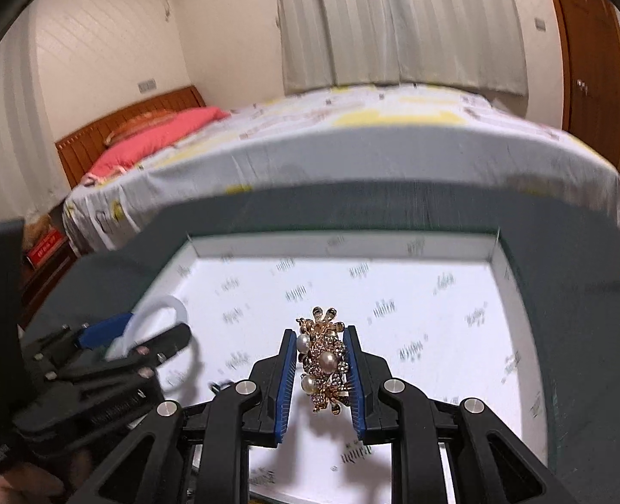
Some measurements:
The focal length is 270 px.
the gold brooch at (x=323, y=362) vs pixel (x=172, y=441) nearer:
pixel (x=172, y=441)
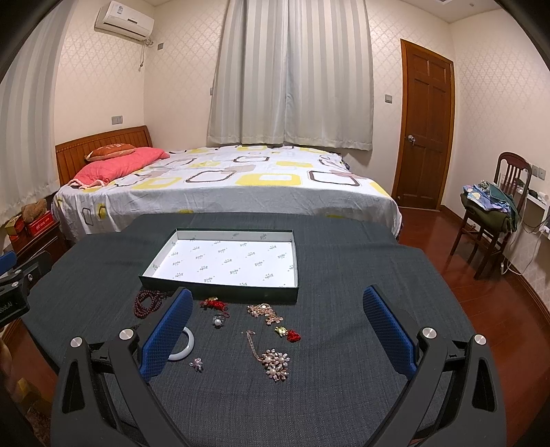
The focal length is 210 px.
pixel (x=333, y=319) vs pixel (x=208, y=344) nearer:
pixel (x=208, y=344)
